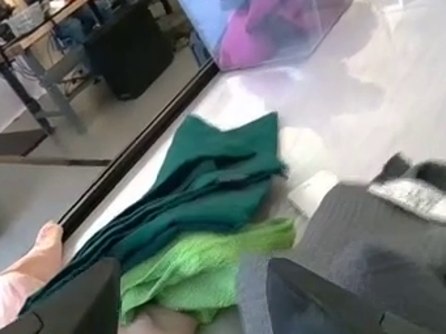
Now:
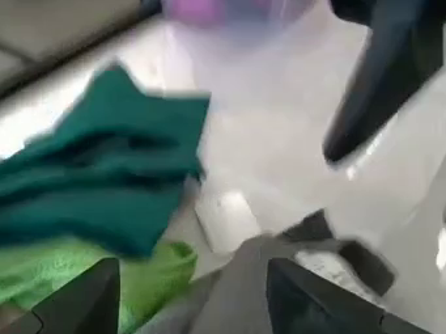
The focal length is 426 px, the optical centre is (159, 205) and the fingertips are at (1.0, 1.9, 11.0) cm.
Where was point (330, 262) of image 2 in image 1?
[405, 185]
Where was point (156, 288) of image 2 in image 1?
[258, 252]
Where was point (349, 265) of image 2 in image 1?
[428, 183]
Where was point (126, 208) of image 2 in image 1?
[222, 202]
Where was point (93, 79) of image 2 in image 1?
[176, 131]
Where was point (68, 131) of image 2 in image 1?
[166, 171]
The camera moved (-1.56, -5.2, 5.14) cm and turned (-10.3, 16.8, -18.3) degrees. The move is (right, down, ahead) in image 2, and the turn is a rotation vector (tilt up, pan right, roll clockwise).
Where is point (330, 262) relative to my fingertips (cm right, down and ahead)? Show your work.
In image 1: (405, 185)
Lens distortion: small
Corrected for the turn = (405, 185) rotated by (10.3, -16.8, 18.3) degrees = (268, 167)
Shift in y = 167 − 262 = -95 px
Pixels from centre = 167 − 205 = -38 px
Depth = (focal length × move down − pixels from centre × move ahead) / shift = (426 × (-5.2) − (-38) × 5.14) / (-95) = (-2215.2 − (-195.32)) / (-95) = -2019.88 / (-95) = 21.3 cm
Right of the camera = (x − centre x) × depth / focal length = (330 − 159) × 21.3 / 426 = 8.6 cm
Down from the camera = (y − centre y) × depth / focal length = (262 − 205) × 21.3 / 426 = 2.9 cm
From the fingertips = (right, down, depth) − fingertips = (8.6, 2.9, 21.3) − (1.0, 1.9, 11.0) = (7.6, 1.0, 10.3) cm
Between the fingers? no
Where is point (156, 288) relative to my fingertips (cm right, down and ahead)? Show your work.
In image 1: (258, 252)
Lens distortion: small
Corrected for the turn = (258, 252) rotated by (10.3, -16.8, 18.3) degrees = (126, 184)
Shift in y = 184 − 288 = -104 px
Pixels from centre = 184 − 205 = -21 px
Depth = (focal length × move down − pixels from centre × move ahead) / shift = (426 × (-5.2) − (-21) × 5.14) / (-104) = (-2215.2 − (-107.94)) / (-104) = -2107.26 / (-104) = 20.3 cm
Right of the camera = (x − centre x) × depth / focal length = (156 − 159) × 20.3 / 426 = -0.1 cm
Down from the camera = (y − centre y) × depth / focal length = (288 − 205) × 20.3 / 426 = 4.0 cm
From the fingertips = (right, down, depth) − fingertips = (-0.1, 4.0, 20.3) − (1.0, 1.9, 11.0) = (-1.1, 2.1, 9.3) cm
Between the fingers? no
